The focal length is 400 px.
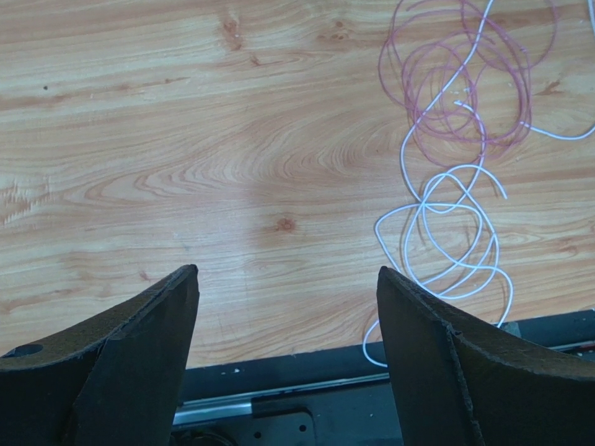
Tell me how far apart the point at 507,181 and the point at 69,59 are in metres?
0.393

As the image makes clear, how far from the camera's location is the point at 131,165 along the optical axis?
0.341m

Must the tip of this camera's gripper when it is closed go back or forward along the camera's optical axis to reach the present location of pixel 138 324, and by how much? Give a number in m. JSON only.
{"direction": "back", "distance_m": 0.060}

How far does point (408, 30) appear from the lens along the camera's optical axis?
34.8cm

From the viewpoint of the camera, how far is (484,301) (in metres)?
0.365

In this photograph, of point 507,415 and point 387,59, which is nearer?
point 507,415

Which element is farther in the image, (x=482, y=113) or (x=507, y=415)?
(x=482, y=113)

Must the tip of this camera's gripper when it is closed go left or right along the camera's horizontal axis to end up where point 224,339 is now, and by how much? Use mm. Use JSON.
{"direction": "left", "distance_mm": 61}

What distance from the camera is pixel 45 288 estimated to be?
0.343 meters

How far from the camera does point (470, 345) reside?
0.078 m

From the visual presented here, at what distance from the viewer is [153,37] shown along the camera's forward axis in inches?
13.25

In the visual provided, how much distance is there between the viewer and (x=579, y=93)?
0.359m

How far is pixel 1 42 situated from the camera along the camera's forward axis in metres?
0.330

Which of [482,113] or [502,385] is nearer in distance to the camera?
[502,385]

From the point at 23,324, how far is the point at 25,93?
0.651 feet

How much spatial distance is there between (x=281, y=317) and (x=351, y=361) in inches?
3.05

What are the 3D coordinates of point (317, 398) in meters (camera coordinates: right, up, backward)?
(0.018, -0.159, -0.361)

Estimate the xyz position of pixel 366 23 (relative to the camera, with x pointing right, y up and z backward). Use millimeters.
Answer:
(59, 171, -346)

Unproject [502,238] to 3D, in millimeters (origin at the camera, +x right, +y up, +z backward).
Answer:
(184, -14, -363)

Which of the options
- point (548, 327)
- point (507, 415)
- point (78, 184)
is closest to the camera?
point (507, 415)

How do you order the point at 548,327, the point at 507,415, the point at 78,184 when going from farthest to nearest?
the point at 548,327 > the point at 78,184 > the point at 507,415

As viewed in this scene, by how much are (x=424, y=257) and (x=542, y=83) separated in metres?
0.186

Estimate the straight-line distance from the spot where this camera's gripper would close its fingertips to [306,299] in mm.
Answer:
213

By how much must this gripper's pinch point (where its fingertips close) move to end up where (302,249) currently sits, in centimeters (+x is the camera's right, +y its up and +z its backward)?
(0.8, -0.3, -20.4)

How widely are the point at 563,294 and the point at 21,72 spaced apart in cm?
51.4

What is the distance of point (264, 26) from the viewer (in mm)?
341

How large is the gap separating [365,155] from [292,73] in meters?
0.094
